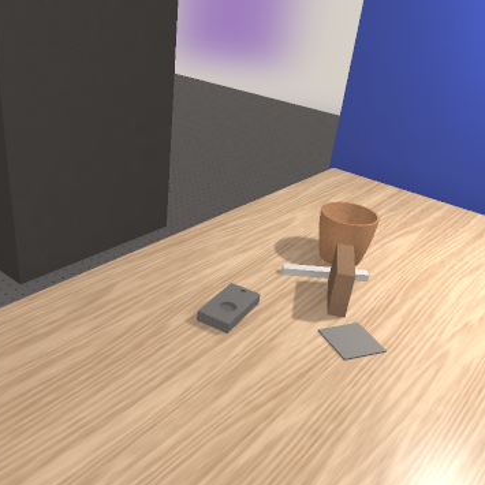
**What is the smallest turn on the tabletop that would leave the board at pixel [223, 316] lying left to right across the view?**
62°

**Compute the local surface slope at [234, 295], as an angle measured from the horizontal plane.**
1°

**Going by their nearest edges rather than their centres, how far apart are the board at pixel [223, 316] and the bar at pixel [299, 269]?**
10.5 centimeters

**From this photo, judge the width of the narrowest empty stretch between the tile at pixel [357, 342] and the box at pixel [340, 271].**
1.8 centimeters

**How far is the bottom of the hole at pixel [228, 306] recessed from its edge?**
0.5 centimeters

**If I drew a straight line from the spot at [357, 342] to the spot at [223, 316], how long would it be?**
19.3 centimeters

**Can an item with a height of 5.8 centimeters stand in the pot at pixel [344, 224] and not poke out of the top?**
Yes

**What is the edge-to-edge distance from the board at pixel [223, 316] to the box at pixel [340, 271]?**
10.4 centimeters

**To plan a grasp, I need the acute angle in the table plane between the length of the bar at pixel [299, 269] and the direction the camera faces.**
84°

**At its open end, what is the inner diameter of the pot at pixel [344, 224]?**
9.3 centimeters

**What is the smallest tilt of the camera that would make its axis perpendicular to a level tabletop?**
63°

